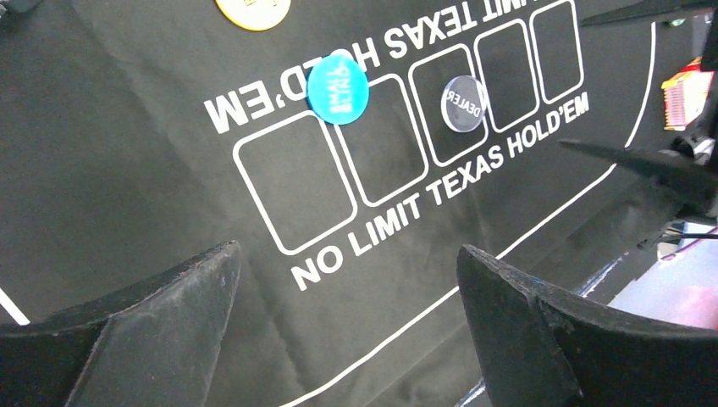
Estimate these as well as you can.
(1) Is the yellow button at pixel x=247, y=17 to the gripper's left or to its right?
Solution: left
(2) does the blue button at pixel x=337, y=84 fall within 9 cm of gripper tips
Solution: no
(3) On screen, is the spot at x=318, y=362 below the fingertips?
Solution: yes
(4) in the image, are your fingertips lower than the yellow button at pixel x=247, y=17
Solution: yes
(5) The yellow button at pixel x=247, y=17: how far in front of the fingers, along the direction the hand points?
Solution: 6.4 in
